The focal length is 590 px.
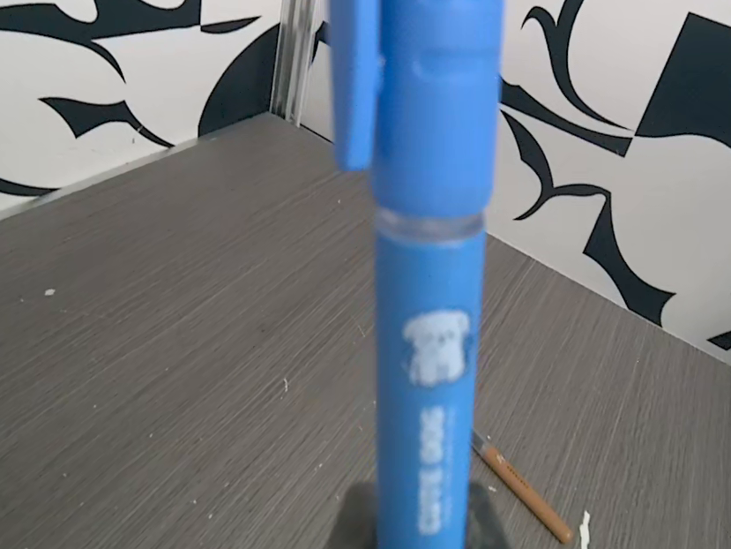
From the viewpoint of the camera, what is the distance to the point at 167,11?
25.61 inches

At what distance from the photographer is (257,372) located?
50.0 centimetres

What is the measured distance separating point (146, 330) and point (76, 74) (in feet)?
0.89

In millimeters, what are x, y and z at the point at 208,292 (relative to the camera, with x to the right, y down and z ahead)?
(-140, 11, 557)

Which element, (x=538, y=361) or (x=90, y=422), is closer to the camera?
(x=90, y=422)

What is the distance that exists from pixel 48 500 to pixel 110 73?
41.0 centimetres

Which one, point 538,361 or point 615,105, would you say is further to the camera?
point 615,105

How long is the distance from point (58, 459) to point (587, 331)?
47.7cm

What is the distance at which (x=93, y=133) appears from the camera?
25.66 inches

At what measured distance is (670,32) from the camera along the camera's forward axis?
56.6 cm

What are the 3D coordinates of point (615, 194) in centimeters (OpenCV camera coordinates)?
(29.6, -9.0, 67.3)

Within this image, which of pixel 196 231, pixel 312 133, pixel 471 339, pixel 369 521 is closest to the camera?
pixel 471 339

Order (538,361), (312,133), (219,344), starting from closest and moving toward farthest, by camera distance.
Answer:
1. (219,344)
2. (538,361)
3. (312,133)

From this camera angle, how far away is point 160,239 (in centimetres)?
59.8

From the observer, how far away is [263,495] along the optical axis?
42.7 centimetres

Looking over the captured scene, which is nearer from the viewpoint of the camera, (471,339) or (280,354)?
(471,339)

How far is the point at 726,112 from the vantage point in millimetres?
571

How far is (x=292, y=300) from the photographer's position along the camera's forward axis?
569mm

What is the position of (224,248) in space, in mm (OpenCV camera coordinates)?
(-138, -29, 604)

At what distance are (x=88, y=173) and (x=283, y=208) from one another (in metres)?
0.22

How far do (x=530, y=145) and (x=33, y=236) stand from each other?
53.6 centimetres

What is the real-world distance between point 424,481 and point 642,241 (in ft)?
2.27

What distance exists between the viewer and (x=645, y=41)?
58.3 cm
